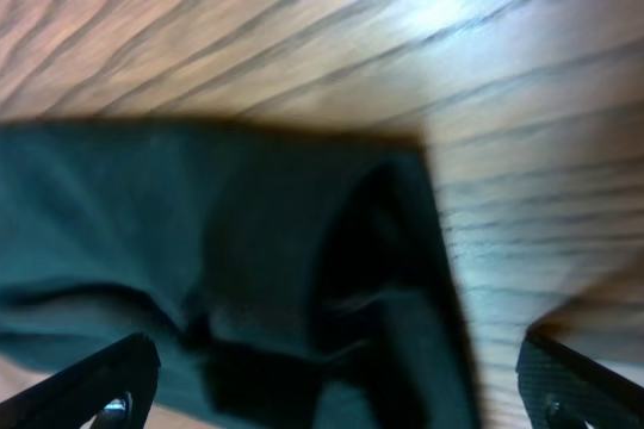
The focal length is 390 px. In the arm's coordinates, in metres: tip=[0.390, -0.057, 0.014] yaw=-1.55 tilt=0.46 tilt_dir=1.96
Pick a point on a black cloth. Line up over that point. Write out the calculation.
Black cloth: pixel (236, 240)
Spot straight below the gripper: (365, 302)
Error right in the image ~ -0.043 m
Error up in the image ~ 0.008 m
Image right, in the arm's axes = (cos(yaw), sin(yaw)) = (cos(-1.55), sin(-1.55)) = (0.021, -1.000)
Image up, in the arm's axes = (-sin(yaw), cos(yaw)) = (1.000, 0.021)
Move = error right * image right + error up * image up = -0.043 * (0.021, -1.000) + 0.008 * (1.000, 0.021) = (0.007, 0.043) m
Target = tip + move = (0.390, -0.057) + (0.007, 0.043) = (0.397, -0.014) m
Length of the move = sqrt(0.007**2 + 0.043**2) = 0.044 m
Lined up to begin with (within 0.02 m)? 0.044 >= 0.02, so no
